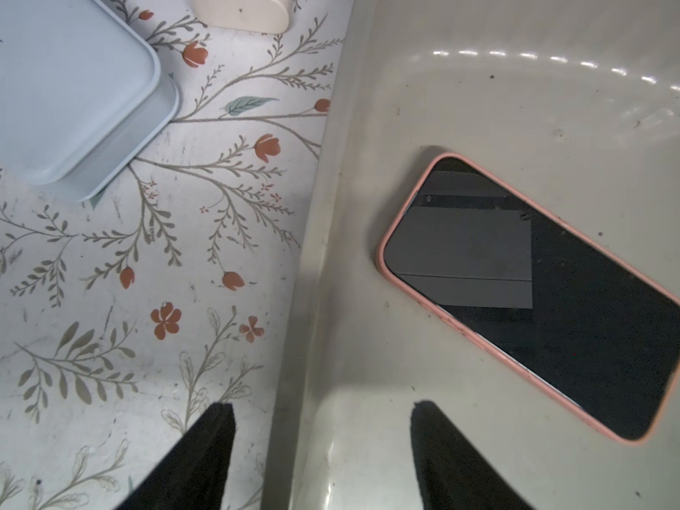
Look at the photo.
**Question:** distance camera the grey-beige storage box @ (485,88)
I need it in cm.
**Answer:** 16.8 cm.

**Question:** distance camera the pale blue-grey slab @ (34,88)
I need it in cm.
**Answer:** 12.8 cm.

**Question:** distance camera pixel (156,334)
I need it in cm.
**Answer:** 14.3 cm.

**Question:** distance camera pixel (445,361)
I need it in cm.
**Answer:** 14.5 cm.

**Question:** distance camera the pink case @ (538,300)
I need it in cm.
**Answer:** 14.3 cm.

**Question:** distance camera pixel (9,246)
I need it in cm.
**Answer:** 14.3 cm.

